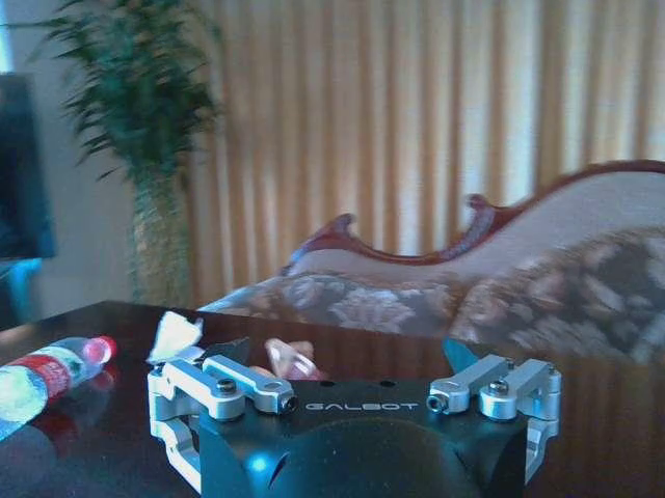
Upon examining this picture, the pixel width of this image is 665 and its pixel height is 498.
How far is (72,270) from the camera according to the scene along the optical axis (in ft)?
8.355

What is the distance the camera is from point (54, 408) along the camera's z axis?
43.1 cm

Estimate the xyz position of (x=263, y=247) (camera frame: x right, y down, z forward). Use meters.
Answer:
(-0.426, -0.025, 2.680)

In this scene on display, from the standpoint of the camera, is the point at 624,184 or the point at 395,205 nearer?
the point at 624,184

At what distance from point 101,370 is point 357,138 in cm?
203.0

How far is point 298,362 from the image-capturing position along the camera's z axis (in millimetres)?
422

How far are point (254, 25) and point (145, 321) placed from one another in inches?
90.95

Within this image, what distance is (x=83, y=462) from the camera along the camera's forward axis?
1.125 feet

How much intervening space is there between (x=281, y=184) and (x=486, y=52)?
4.406 feet

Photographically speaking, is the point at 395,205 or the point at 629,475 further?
the point at 395,205

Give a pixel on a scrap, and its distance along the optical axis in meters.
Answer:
(178, 334), 0.521 meters

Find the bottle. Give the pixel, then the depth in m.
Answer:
(47, 375), 0.398 m

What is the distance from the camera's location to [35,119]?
2086 mm

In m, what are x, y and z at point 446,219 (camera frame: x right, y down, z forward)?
(0.639, -0.173, 2.204)

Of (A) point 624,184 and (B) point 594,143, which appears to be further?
(B) point 594,143

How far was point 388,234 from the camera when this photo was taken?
2.347m

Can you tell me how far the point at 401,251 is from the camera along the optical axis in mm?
2324

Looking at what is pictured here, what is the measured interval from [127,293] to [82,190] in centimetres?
77.5

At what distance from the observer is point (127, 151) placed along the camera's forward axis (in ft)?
6.645
